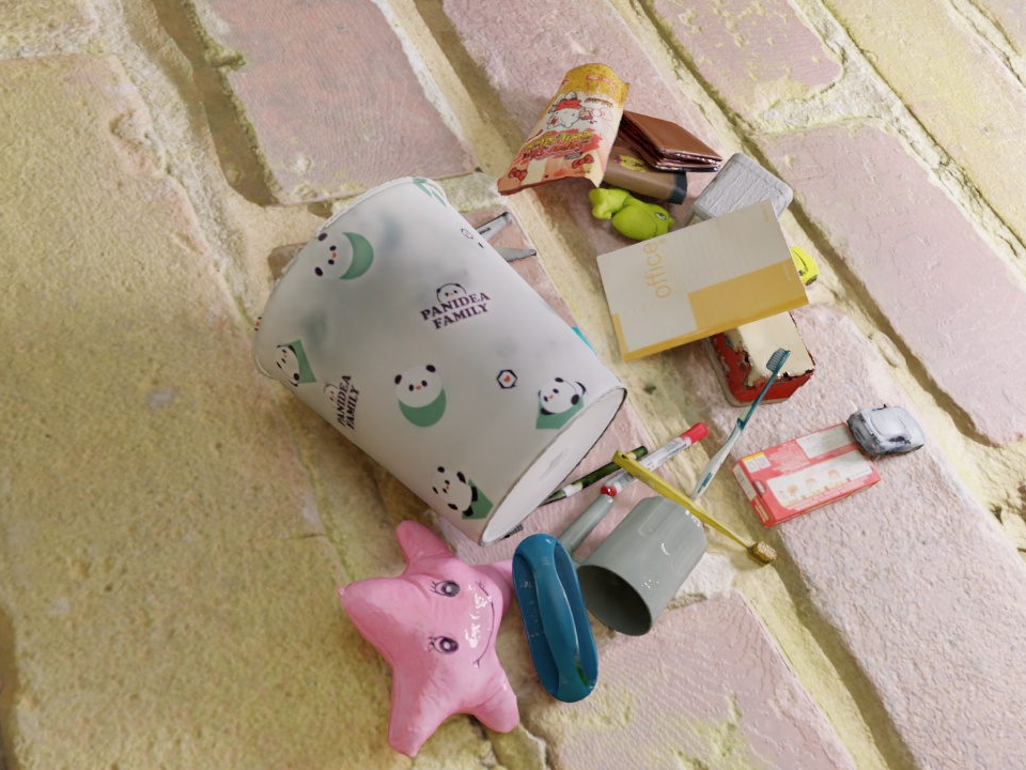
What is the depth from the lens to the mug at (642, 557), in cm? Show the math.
Edges: (691, 513), (598, 620)
Actual size parallel to the image plane ≈ 13.0 cm
Size in pixels = √((691 - 598)² + (620 - 513)²) = 142 px
Focal length ≈ 980 px
Distance from the camera = focal length × actual size / size in pixels = 980 × 13.0 / 142 = 89.7 cm
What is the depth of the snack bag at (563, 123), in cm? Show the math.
Edges: (597, 63), (513, 193)
Actual size parallel to the image plane ≈ 18.5 cm
Size in pixels = √((597 - 513)² + (193 - 63)²) = 155 px
Distance from the camera = focal length × actual size / size in pixels = 980 × 18.5 / 155 = 117.0 cm
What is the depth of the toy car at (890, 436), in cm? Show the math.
Edges: (850, 433), (923, 433)
Actual size parallel to the image plane ≈ 8.1 cm
Size in pixels = 923 - 850 = 73 px
Distance from the camera = focal length × actual size / size in pixels = 980 × 8.1 / 73 = 108.7 cm
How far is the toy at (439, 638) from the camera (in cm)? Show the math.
Edges: (414, 520), (414, 756)
Actual size parallel to the image plane ≈ 19.2 cm
Size in pixels = 756 - 520 = 236 px
Distance from the camera = focal length × actual size / size in pixels = 980 × 19.2 / 236 = 79.7 cm
